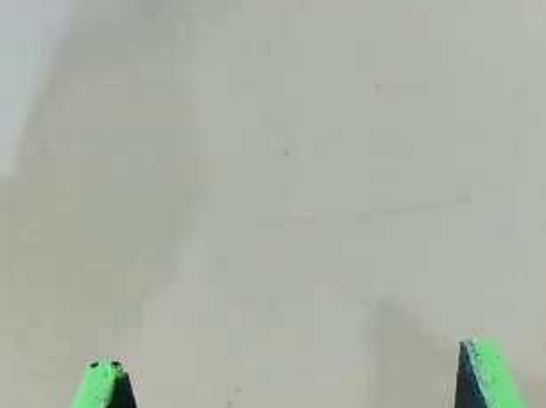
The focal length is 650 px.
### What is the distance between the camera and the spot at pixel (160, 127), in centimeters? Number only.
33

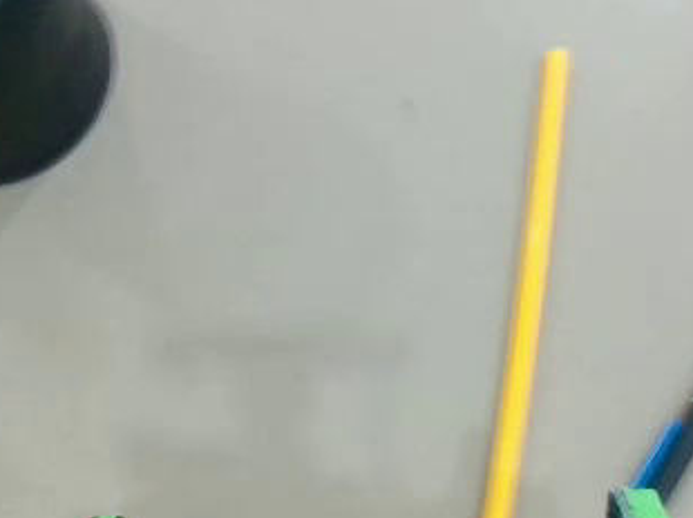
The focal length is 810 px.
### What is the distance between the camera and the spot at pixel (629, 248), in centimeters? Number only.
27

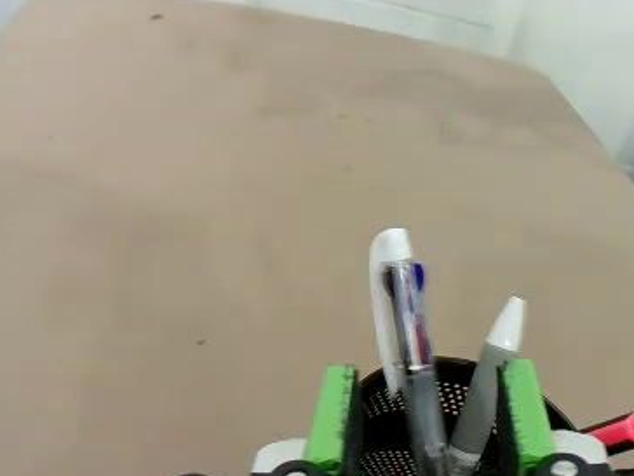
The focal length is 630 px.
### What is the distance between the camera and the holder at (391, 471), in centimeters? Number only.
18

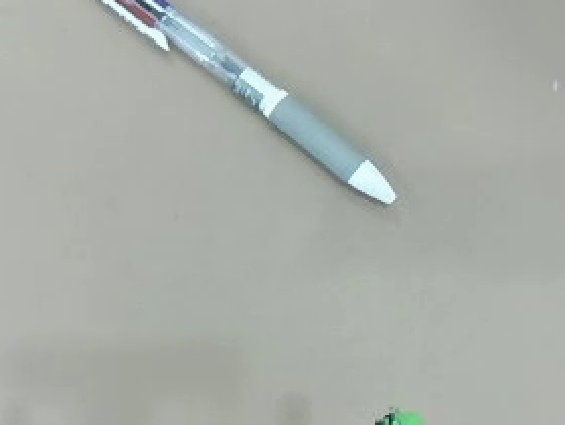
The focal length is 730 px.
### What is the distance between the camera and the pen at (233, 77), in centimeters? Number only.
25

